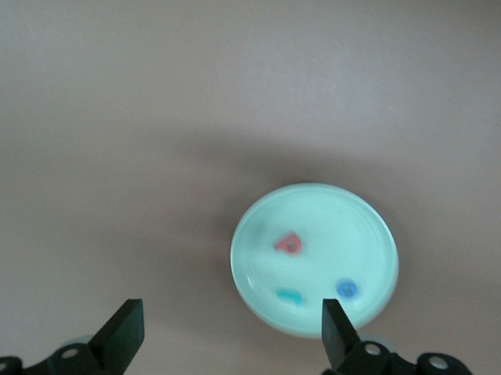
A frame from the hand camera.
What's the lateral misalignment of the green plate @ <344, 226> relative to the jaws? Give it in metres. About 0.122 m to the right, I think.
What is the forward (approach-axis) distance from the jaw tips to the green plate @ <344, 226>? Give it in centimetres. The green plate @ <344, 226>: 20.8 cm.
